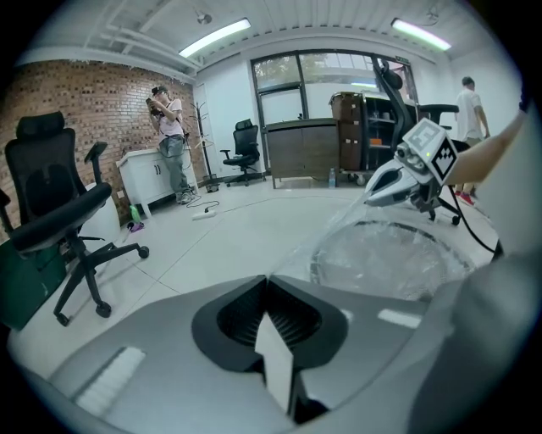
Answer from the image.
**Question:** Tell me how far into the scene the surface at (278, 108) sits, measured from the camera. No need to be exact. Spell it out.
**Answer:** two hundred fourteen centimetres

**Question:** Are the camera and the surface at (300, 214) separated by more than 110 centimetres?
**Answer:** nope

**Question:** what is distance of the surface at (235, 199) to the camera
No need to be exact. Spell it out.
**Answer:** one hundred thirty-six centimetres

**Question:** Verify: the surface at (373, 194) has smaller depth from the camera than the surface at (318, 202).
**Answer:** yep

